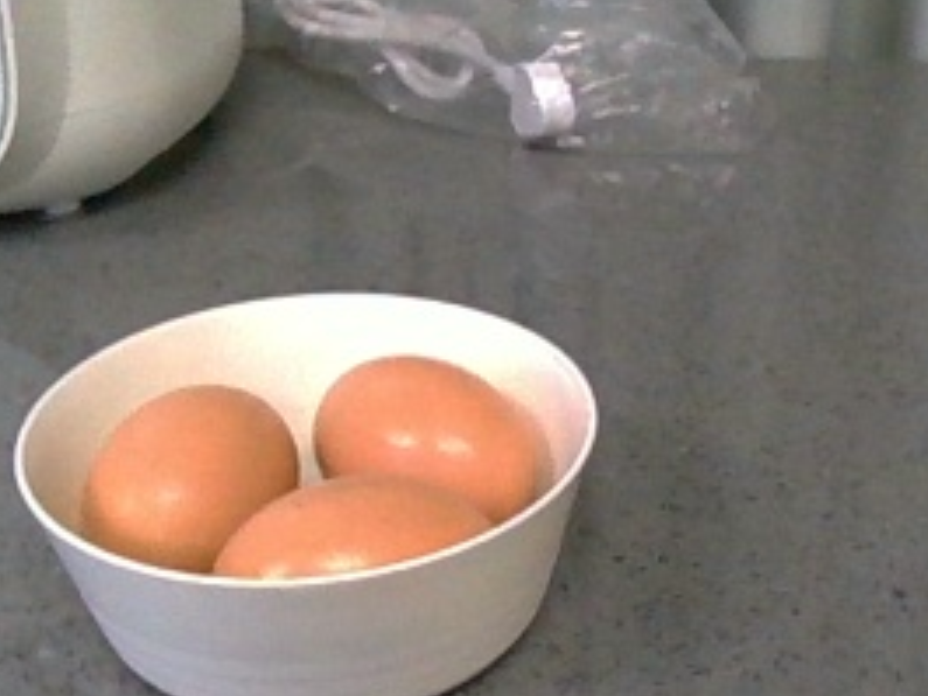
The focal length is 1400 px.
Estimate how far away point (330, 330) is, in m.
0.337
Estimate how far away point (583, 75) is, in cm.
58.2
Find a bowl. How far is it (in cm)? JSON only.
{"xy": [323, 648], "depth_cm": 25.4}
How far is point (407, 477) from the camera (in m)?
0.284
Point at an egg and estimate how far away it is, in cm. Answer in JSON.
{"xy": [337, 526], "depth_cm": 26.2}
